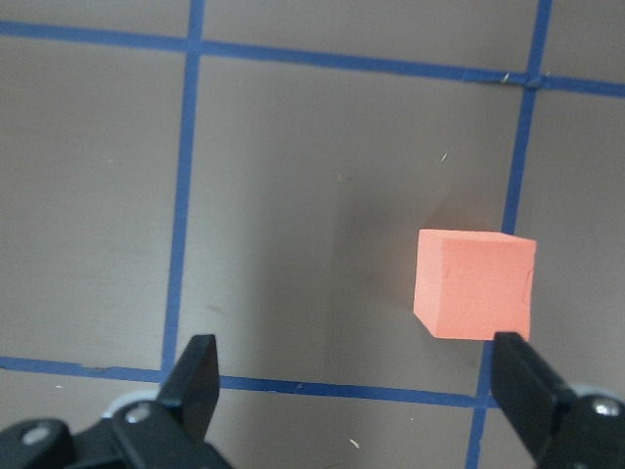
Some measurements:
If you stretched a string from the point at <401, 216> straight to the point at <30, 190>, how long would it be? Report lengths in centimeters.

26.9 cm.

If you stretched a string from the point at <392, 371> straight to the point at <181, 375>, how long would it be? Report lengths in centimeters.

25.4 cm.

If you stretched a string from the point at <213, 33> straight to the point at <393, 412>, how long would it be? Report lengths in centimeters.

30.8 cm.

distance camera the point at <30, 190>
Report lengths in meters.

0.328 m.

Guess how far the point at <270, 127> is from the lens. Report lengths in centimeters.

32.8 cm.

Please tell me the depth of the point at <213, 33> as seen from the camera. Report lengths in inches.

12.6 in.

